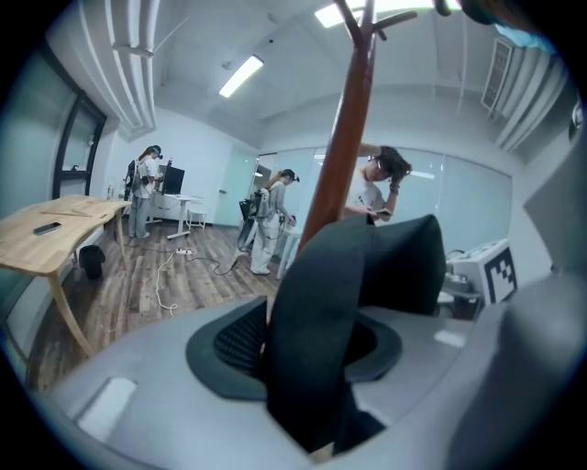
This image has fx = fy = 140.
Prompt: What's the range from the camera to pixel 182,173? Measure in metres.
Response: 2.221 metres

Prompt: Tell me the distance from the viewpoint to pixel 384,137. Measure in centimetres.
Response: 183.5 centimetres

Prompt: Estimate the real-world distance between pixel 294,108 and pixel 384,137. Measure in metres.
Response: 2.432 metres

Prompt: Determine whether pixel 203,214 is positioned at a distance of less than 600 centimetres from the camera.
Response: Yes

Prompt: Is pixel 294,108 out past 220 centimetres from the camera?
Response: Yes

